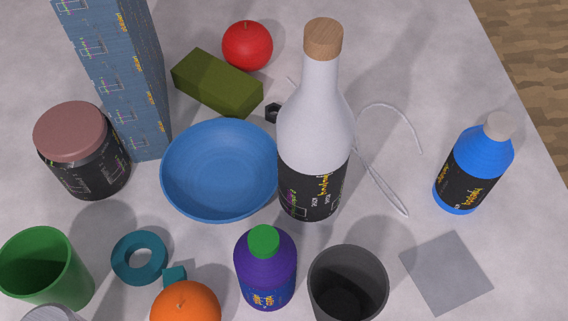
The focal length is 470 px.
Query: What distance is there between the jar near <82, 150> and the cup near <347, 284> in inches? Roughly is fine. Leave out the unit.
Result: 13
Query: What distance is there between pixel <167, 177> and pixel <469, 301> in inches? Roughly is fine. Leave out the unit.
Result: 16
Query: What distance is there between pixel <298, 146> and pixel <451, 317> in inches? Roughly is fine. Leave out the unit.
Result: 11
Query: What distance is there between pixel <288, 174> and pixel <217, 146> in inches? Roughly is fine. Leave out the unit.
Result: 8
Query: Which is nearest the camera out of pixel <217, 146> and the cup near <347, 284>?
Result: cup near <347, 284>
